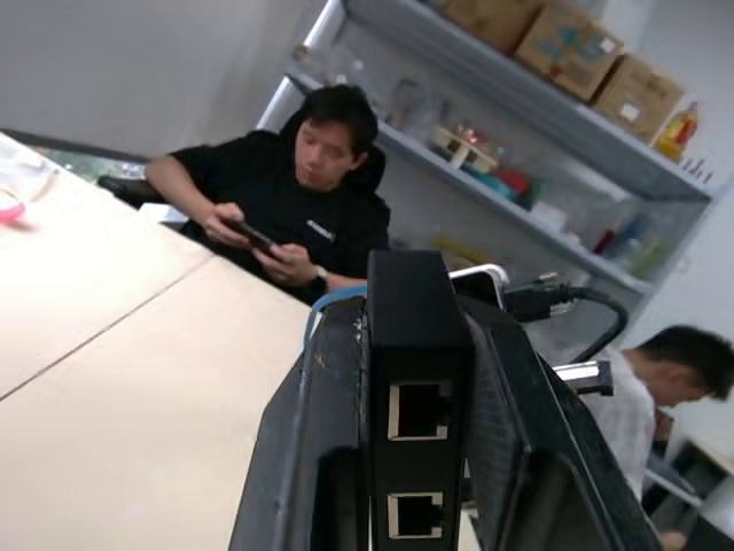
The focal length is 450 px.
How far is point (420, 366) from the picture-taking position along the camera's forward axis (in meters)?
0.07

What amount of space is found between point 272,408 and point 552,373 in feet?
0.14

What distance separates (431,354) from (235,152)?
3.716ft

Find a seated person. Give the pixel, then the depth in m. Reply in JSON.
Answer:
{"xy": [299, 194], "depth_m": 1.093}

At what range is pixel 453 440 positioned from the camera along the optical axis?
79 mm

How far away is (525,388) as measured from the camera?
6.4 cm

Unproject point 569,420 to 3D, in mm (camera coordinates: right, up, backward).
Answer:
(29, -20, -63)

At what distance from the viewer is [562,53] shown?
1345 mm

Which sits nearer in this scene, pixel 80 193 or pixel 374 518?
pixel 374 518

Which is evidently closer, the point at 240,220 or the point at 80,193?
the point at 80,193

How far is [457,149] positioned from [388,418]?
5.560 ft

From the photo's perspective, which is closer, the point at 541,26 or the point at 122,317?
the point at 122,317

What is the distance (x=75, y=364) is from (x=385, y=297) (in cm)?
32.6

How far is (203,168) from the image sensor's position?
1083 mm

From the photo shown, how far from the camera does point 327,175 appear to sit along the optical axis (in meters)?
1.03

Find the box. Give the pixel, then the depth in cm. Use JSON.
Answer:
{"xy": [420, 379], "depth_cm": 7.4}

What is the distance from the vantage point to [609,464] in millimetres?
60

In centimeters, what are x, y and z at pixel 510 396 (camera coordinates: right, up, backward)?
(2.0, -1.6, -6.3)

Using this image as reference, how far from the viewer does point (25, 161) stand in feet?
1.88
